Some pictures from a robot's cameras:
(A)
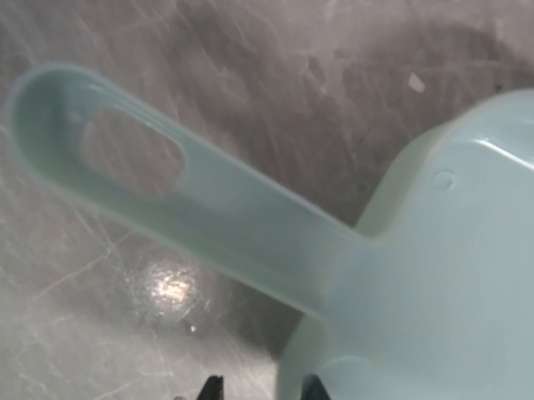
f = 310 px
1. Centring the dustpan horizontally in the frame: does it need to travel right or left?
left
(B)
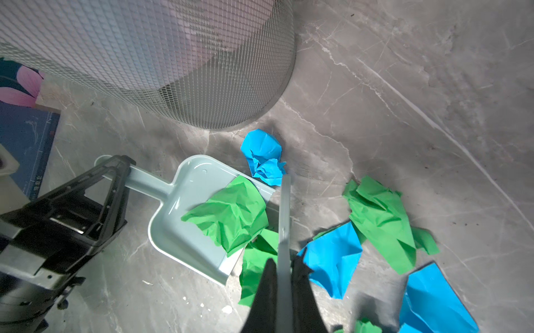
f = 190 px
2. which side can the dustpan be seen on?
left
